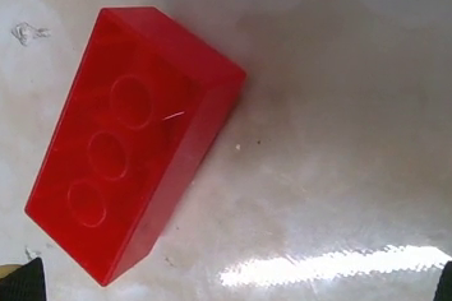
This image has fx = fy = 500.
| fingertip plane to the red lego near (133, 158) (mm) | 32 |
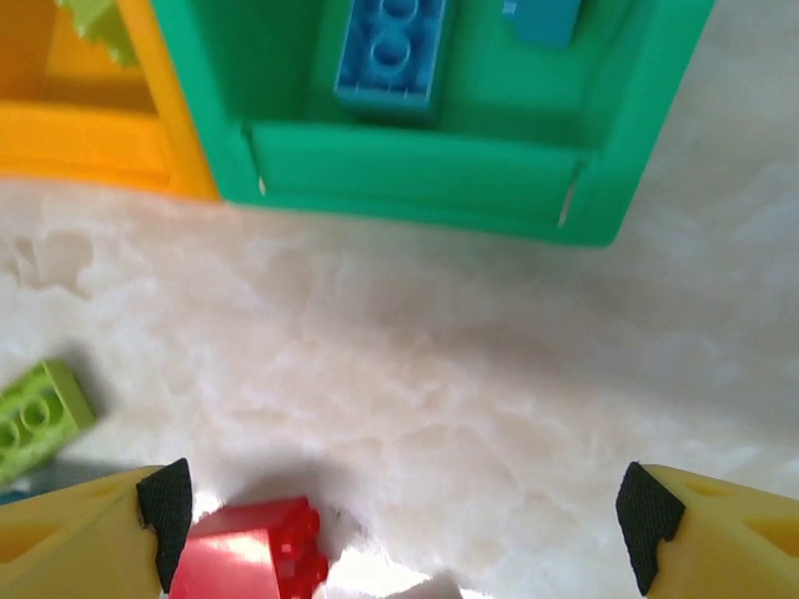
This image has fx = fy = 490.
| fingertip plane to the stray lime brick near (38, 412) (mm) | 88 |
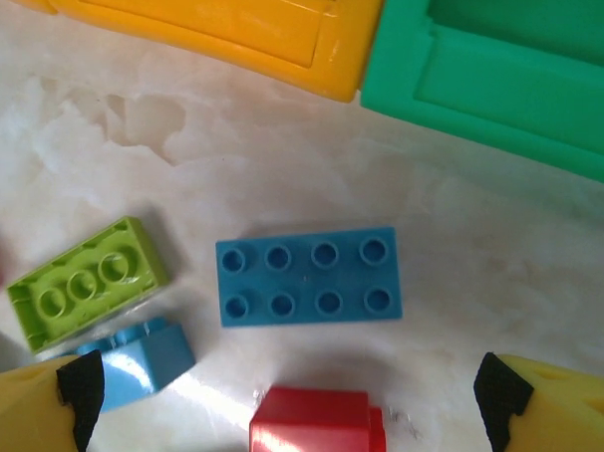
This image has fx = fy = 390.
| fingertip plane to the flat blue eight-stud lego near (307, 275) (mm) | 46 |
